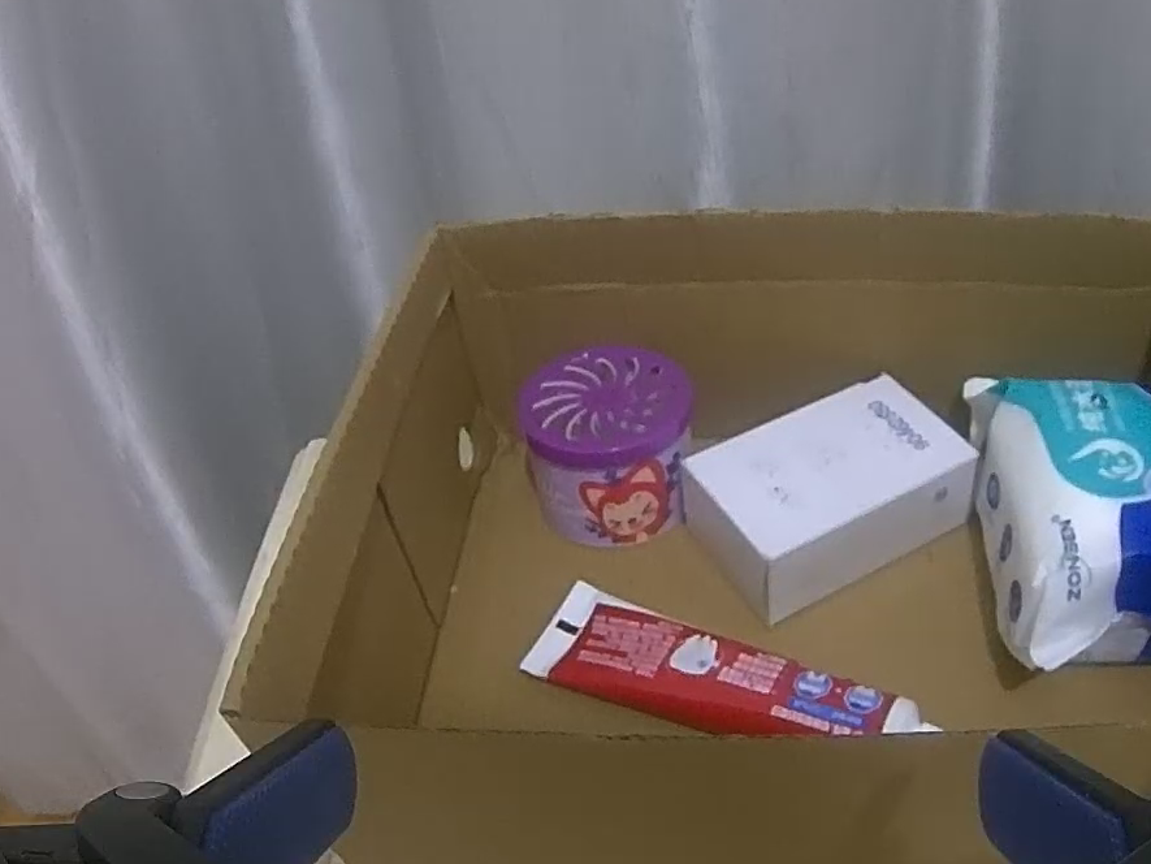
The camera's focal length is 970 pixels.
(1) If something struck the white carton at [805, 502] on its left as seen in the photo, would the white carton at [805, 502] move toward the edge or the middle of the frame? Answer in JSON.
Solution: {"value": "the edge"}
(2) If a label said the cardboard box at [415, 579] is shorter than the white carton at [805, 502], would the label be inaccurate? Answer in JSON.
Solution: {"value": "yes"}
